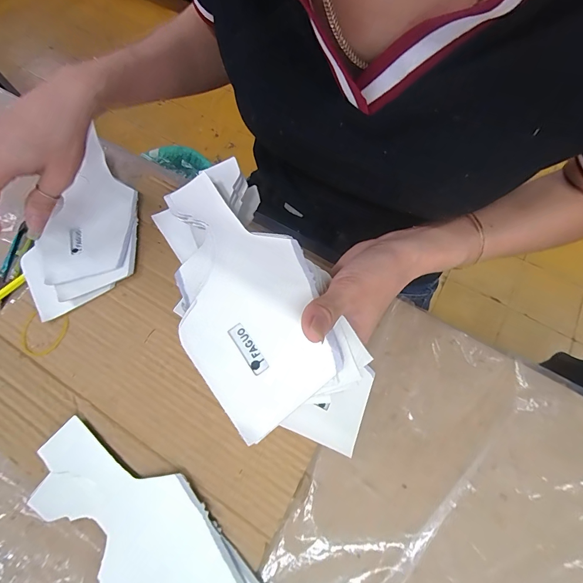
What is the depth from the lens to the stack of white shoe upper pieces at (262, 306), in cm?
24.4
